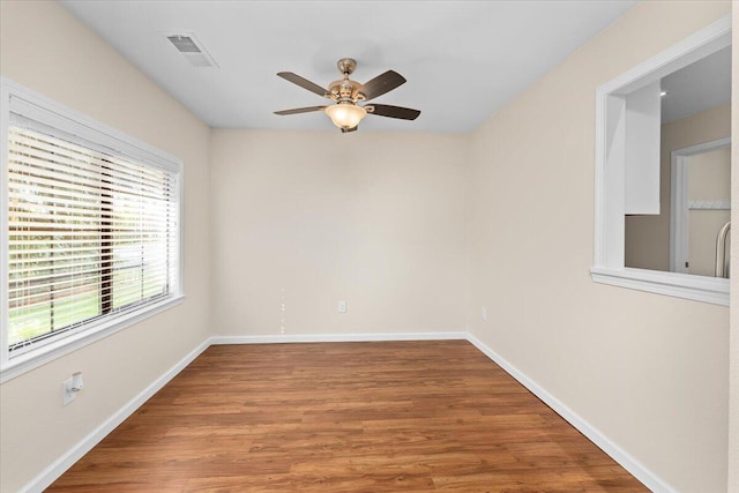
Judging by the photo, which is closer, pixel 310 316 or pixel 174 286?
pixel 174 286

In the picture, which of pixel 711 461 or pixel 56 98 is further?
pixel 56 98

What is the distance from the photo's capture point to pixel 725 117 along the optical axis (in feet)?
9.32

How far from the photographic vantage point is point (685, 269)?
3084 mm

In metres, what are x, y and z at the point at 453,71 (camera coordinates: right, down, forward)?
(0.64, -1.33, 2.46)

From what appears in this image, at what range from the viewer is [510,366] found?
301 cm

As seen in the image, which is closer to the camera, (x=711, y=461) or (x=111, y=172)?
(x=711, y=461)

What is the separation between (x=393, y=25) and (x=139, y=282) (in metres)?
2.62

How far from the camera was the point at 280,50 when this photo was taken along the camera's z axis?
85.9 inches

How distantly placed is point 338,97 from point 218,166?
7.19ft

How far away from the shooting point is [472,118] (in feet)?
11.4

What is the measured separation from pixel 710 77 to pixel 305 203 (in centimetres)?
368

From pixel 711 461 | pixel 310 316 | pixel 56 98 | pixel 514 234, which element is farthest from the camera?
pixel 310 316

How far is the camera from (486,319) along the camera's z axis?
3.55 metres

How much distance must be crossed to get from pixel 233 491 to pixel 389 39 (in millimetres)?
2708

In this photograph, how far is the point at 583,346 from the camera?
6.98 ft

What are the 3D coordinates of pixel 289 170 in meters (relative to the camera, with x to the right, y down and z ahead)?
(-0.95, -0.91, 3.84)

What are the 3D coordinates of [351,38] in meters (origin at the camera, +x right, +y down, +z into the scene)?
(-0.11, -1.32, 2.05)

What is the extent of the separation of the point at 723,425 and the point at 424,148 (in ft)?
11.0

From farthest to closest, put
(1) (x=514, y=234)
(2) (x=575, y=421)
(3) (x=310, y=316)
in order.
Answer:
(3) (x=310, y=316), (1) (x=514, y=234), (2) (x=575, y=421)

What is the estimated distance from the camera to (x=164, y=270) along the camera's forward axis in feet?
9.63

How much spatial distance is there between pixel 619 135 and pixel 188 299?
380 centimetres

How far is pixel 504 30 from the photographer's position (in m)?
1.98
